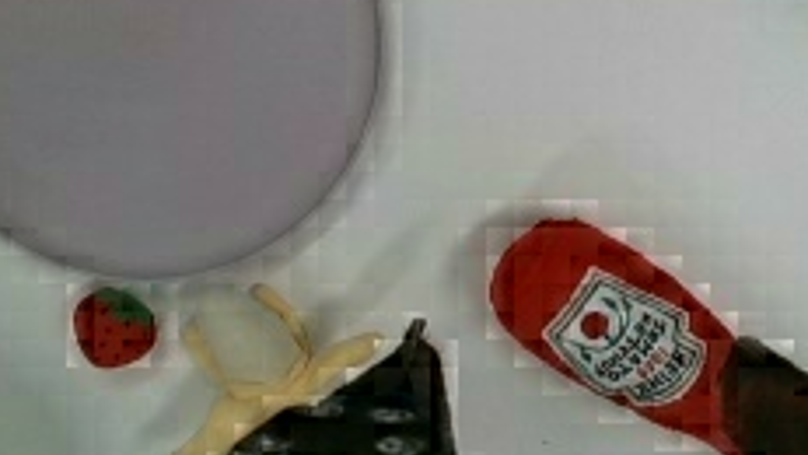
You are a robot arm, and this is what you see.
(1) Judging by the image, how wide do you think the strawberry is, in metres?
Solution: 0.044
(2) camera to the strawberry distance pls
[metres]
Solution: 0.552
(3) How far would I have to move to get from the strawberry at (113, 323) to the peeled banana at (264, 365) in a straight line, in metres?
Solution: 0.080
